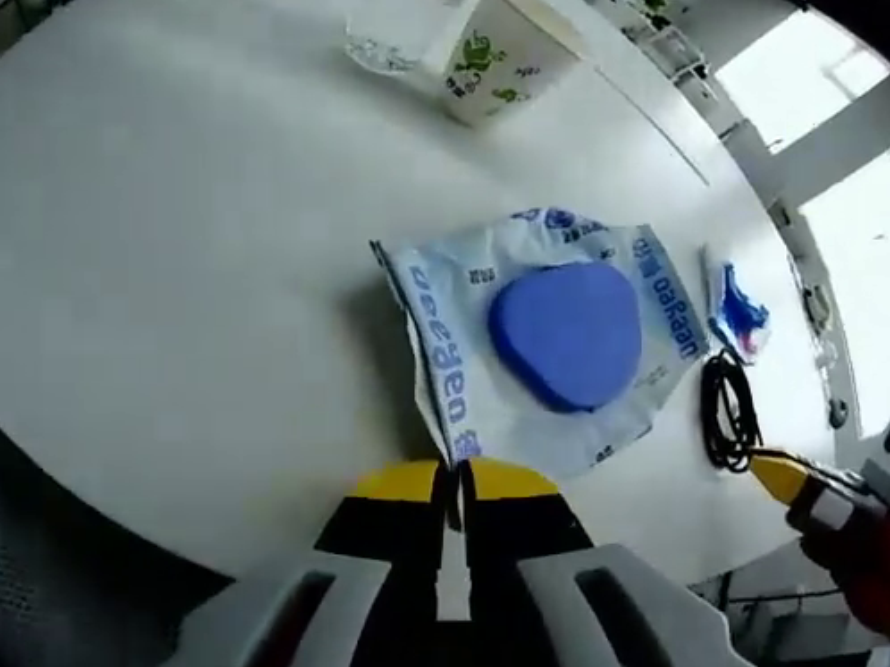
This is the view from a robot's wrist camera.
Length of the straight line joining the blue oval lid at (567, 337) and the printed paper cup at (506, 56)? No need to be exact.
Approx. 6 inches.
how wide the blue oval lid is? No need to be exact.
Approx. 3 inches.
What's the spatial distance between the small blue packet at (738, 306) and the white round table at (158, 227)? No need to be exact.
Approx. 18 inches.
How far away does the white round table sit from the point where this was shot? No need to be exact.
Approx. 4 inches.
